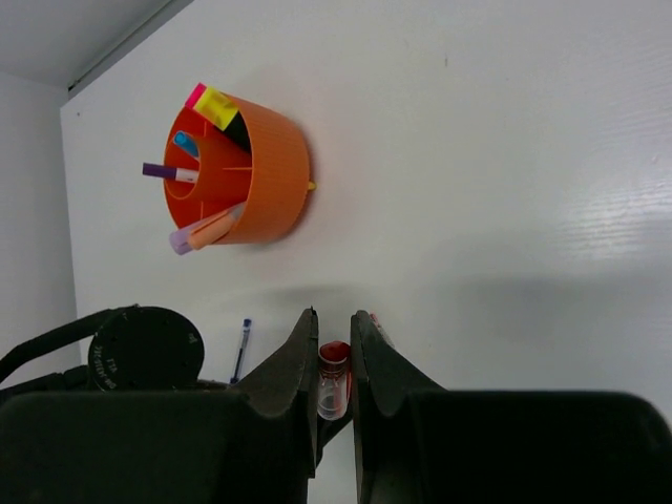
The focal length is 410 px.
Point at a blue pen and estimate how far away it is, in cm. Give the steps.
Pixel: (183, 141)
Endpoints: (175, 134), (197, 151)
Span in the image = sqrt((197 - 175)**2 + (151 - 134)**2) = 28 px
True span ~ 2.3 cm
Depth = focal length * true span / span in the image = 410 * 2.3 / 28 = 33.7 cm
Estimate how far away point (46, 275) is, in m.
0.880
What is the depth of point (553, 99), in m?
0.300
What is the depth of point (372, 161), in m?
0.396
